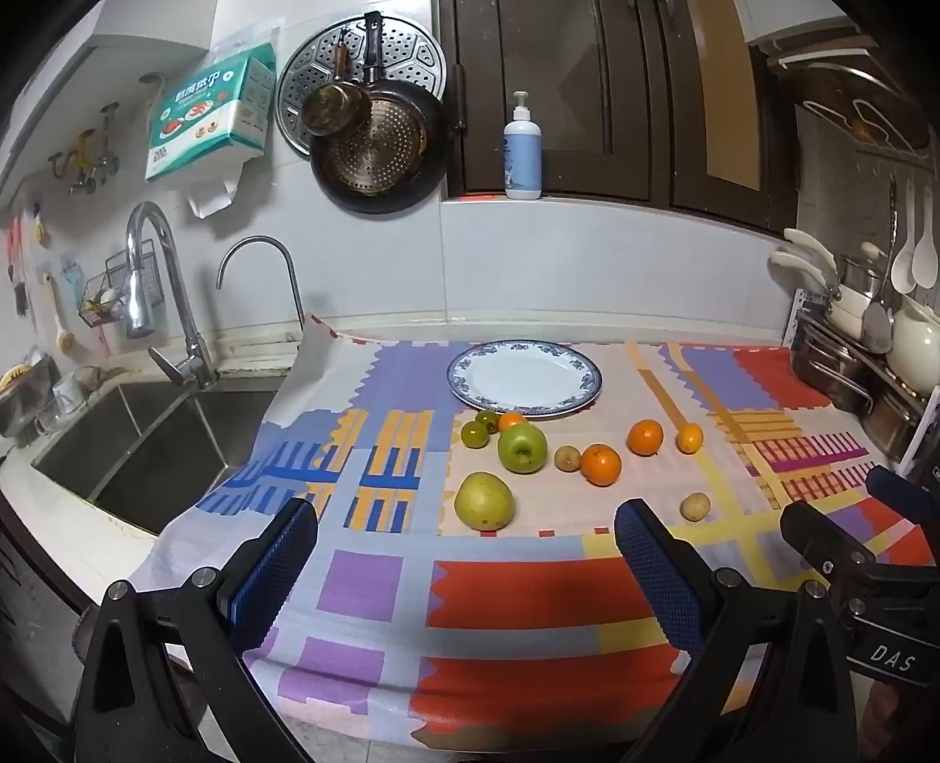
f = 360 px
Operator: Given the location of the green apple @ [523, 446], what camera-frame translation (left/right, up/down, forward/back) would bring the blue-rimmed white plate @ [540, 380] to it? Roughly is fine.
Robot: Left: 51 mm, down: 72 mm, back: 172 mm
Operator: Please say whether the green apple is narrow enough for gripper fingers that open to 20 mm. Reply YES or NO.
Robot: NO
